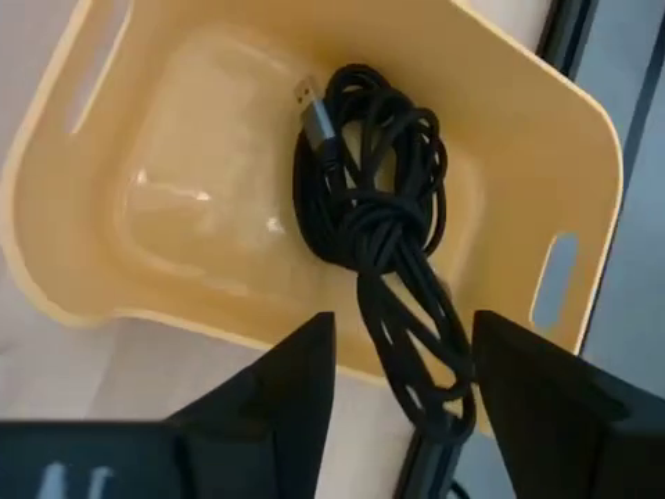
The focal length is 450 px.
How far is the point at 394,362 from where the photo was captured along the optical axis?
151 millimetres

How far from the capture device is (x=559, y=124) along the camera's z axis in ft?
0.62

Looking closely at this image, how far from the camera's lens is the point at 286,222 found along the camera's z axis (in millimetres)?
212

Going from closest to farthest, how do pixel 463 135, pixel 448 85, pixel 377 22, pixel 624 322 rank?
1. pixel 377 22
2. pixel 448 85
3. pixel 463 135
4. pixel 624 322

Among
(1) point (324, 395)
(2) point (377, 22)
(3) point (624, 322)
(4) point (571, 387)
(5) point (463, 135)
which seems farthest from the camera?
(3) point (624, 322)

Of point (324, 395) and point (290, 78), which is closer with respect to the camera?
point (324, 395)

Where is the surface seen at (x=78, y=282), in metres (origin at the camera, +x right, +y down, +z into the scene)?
(-0.074, 0.010, 0.136)

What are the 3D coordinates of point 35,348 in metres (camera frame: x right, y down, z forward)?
(-0.115, 0.038, 0.180)

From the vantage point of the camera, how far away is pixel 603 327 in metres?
1.41

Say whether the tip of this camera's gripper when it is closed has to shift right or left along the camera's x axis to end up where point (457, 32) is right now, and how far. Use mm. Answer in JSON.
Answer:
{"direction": "right", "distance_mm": 29}

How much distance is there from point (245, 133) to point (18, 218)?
10.9cm

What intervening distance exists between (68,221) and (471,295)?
0.609ft

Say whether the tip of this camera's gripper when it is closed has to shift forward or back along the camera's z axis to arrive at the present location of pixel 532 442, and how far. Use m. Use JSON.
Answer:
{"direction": "back", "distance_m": 0.034}

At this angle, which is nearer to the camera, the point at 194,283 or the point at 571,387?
the point at 571,387

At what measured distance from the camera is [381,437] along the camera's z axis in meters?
0.23

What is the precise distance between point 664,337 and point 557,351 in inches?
74.26

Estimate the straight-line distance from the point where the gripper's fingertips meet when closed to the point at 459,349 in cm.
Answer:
6.7

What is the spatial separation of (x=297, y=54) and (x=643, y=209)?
166.0 cm

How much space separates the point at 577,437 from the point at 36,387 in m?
0.19

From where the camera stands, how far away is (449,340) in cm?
16.6

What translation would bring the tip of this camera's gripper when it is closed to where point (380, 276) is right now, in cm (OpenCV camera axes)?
(0.1, -0.9, 5.7)

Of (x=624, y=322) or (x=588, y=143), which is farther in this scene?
(x=624, y=322)

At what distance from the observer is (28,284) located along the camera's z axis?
0.11 m

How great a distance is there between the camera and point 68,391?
0.18 metres

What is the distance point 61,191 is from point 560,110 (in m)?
0.19

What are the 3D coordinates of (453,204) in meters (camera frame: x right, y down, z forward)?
(0.067, -0.025, 0.244)

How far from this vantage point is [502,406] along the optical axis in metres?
0.09
